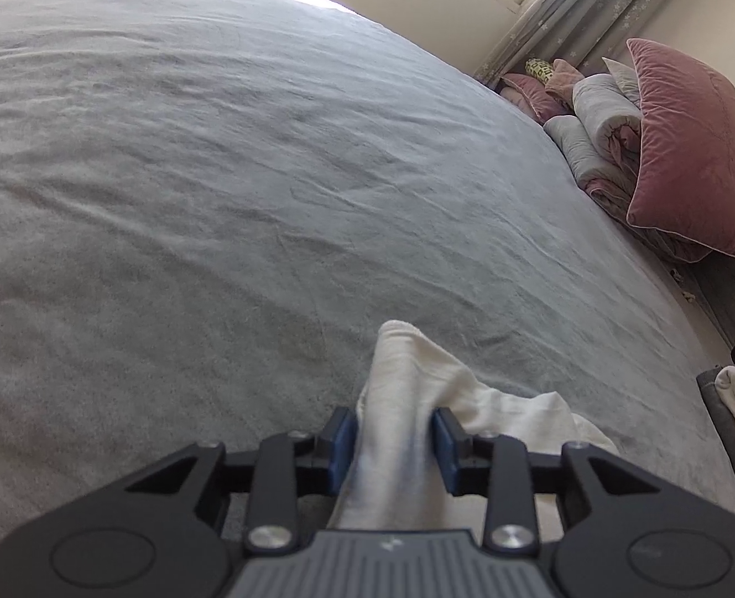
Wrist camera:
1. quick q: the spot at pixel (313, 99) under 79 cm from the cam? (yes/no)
yes
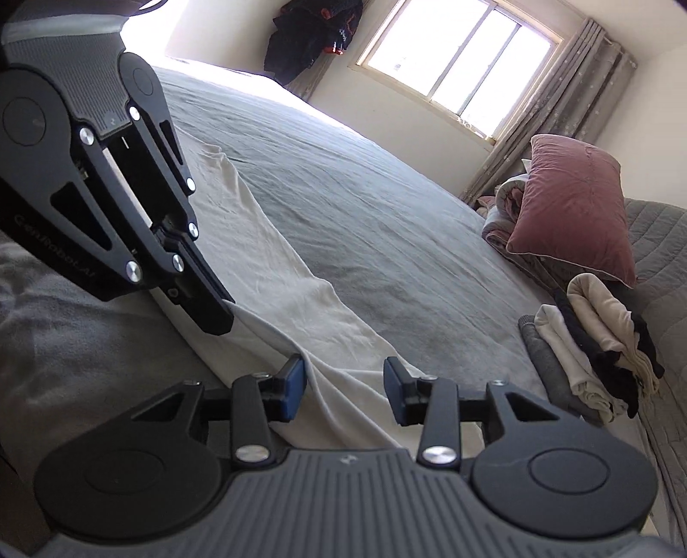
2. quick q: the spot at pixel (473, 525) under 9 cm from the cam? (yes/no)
yes
